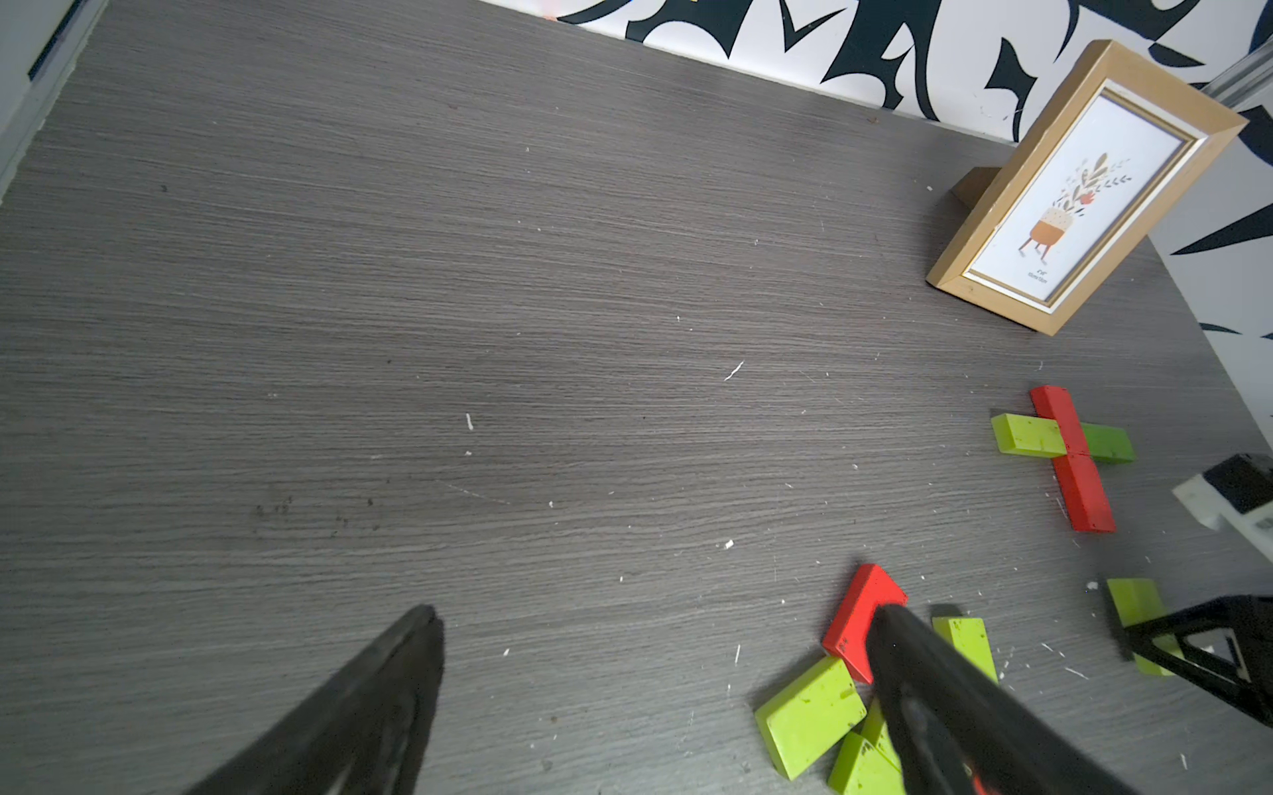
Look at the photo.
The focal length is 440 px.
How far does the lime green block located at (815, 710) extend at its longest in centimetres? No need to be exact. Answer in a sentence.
The actual length of the lime green block located at (815, 710) is close to 6 centimeters.
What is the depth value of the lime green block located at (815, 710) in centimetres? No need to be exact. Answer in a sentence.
The depth at the lime green block located at (815, 710) is 25 centimeters.
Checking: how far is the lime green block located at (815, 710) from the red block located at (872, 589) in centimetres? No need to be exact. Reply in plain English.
Straight-line distance, the lime green block located at (815, 710) to the red block located at (872, 589): 8 centimeters.
